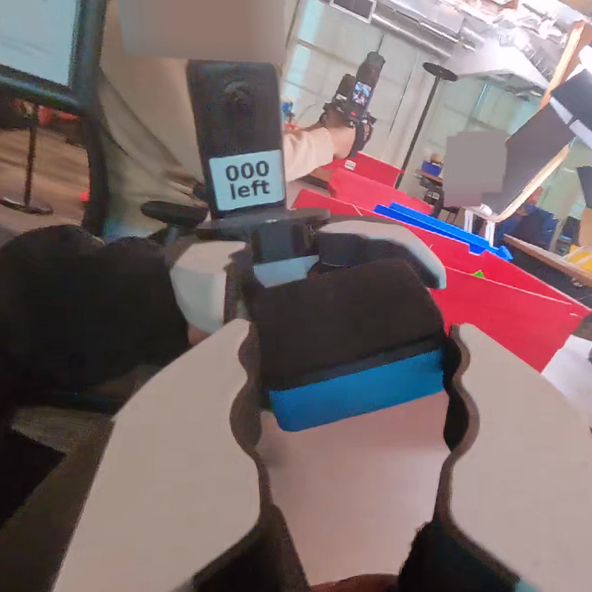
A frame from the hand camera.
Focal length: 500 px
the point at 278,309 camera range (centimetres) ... 14.2
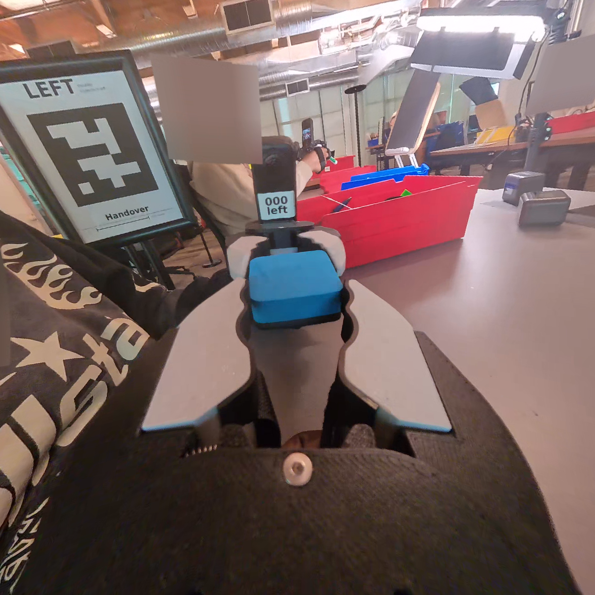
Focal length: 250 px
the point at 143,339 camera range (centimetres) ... 31.1
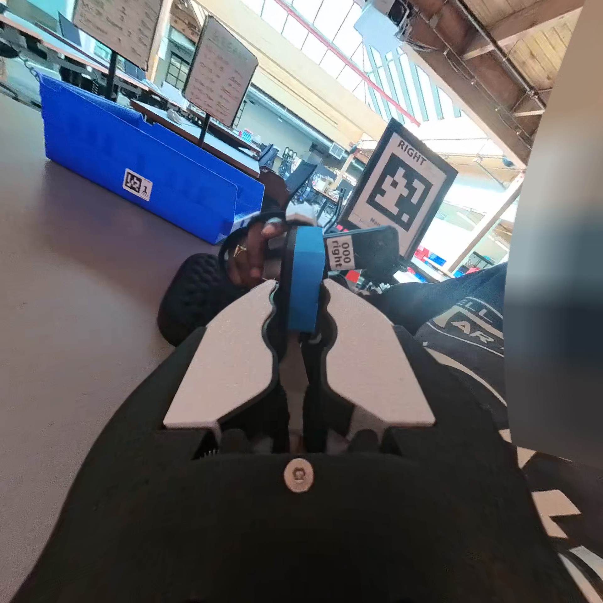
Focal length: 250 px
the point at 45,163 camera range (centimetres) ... 35.7
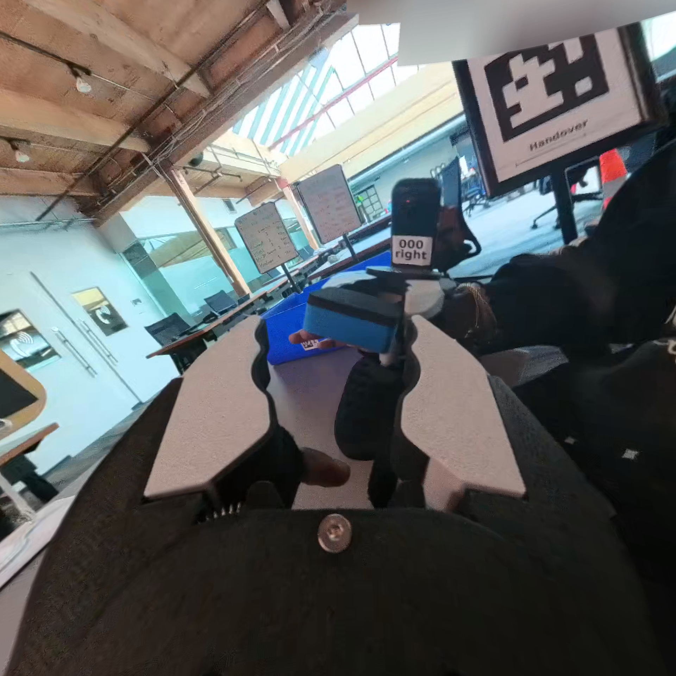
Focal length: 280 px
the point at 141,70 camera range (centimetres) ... 316.6
